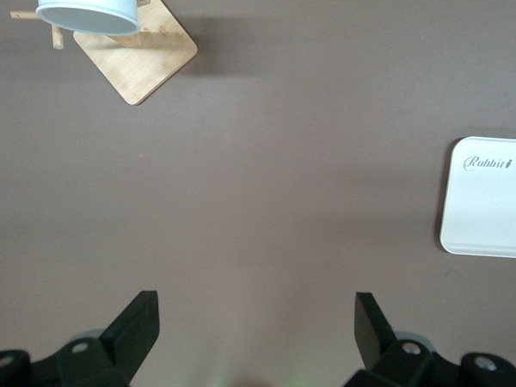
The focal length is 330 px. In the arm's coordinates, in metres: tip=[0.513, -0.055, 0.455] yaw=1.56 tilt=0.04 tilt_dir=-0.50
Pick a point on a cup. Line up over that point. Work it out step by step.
Cup: pixel (86, 5)
Where the gripper would land: (276, 188)
Offset right in the image: about -0.166 m
Offset up in the image: about 0.211 m
Image right, in the arm's axes = (cos(yaw), sin(yaw)) = (cos(1.56), sin(1.56)) = (0.011, 1.000)
Image up, in the arm's axes = (-sin(yaw), cos(yaw)) = (-1.000, 0.011)
Move = offset right * image right + offset up * image up = -0.166 * (0.011, 1.000) + 0.211 * (-1.000, 0.011) = (-0.213, -0.164) m
Goal = tip + move = (0.513, -0.055) + (-0.213, -0.164) = (0.300, -0.219) m
Length of the move = sqrt((-0.213)^2 + (-0.164)^2) = 0.269 m
Lined up before moving (within 0.02 m)? 0.269 >= 0.02, so no
